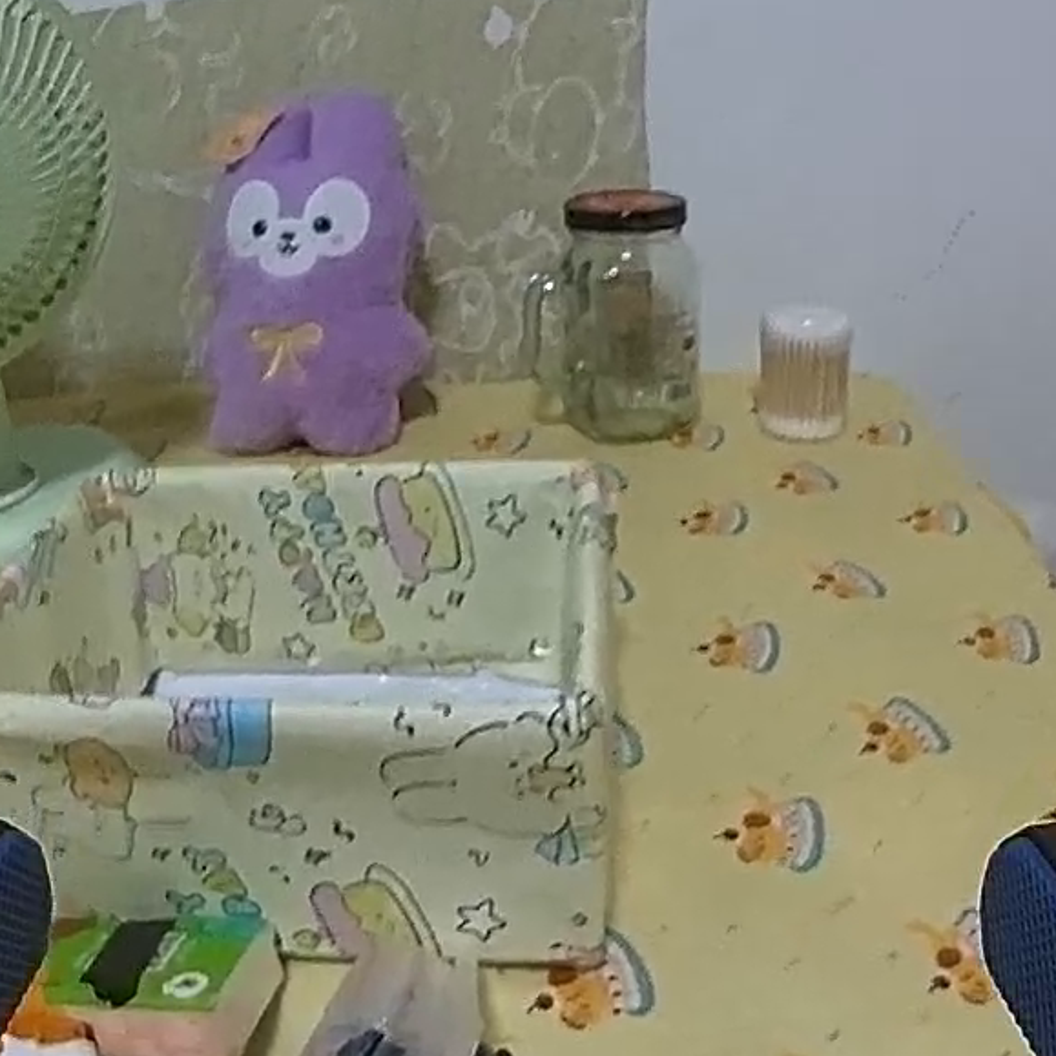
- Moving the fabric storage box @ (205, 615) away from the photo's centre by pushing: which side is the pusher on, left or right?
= right
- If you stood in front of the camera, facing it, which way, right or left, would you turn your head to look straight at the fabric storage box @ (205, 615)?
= right
